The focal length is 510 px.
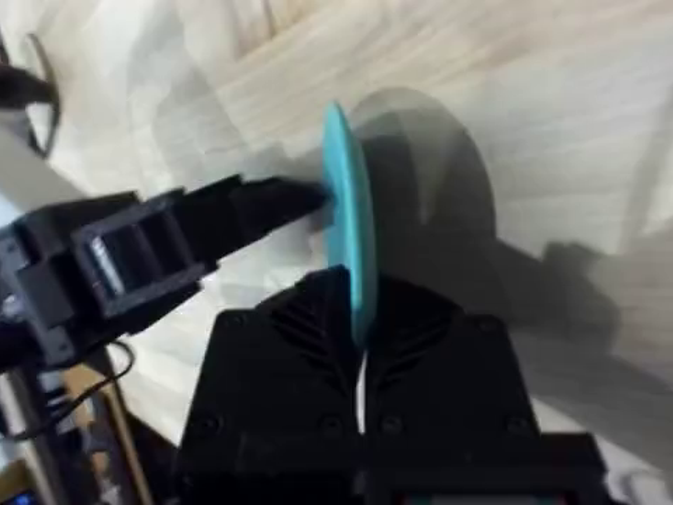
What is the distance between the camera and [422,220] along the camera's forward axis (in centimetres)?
21.8

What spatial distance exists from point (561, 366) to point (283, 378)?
0.11 m

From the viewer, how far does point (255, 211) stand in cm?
21.9

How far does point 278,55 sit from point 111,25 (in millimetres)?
224

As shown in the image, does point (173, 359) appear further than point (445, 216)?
Yes

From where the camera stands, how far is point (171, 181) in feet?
1.34

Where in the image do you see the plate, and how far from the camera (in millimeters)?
(349, 211), 168 millimeters

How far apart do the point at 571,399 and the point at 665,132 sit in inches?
4.03

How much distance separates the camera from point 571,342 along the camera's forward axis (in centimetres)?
18.2

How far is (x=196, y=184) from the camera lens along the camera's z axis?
0.38 meters

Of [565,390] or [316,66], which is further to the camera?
[316,66]

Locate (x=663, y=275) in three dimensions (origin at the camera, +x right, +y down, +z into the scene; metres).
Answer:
(0.098, 0.007, 0.150)

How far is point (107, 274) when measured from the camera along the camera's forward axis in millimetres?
201

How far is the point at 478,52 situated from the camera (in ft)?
0.57

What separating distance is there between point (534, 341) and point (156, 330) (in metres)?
0.46

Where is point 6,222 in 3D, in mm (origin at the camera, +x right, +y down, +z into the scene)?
(-140, -13, 224)

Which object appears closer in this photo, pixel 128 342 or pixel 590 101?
pixel 590 101

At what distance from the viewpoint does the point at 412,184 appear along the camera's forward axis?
0.22 meters
